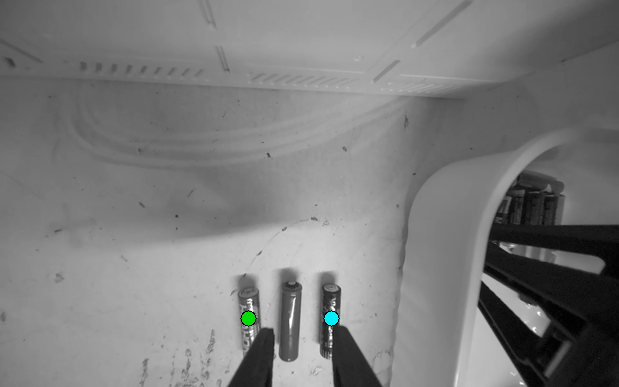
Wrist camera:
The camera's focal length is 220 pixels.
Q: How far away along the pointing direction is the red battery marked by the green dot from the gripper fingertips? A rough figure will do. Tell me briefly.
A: 0.03 meters or so.
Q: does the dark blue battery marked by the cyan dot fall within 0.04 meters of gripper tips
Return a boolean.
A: False
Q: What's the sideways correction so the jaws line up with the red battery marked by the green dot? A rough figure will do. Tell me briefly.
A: 0.03 meters left to line up with the red battery marked by the green dot.
